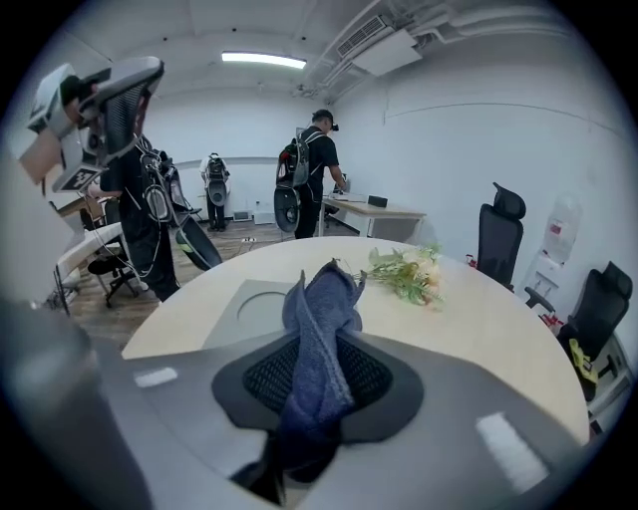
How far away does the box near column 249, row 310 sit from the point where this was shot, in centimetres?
18.9
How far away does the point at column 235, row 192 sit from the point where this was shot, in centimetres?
302.3
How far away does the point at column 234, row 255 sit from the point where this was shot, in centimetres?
192.7
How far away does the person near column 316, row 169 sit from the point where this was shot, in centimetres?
128.7
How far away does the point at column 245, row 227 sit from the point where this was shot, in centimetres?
293.4
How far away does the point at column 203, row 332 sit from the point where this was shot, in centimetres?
19.3
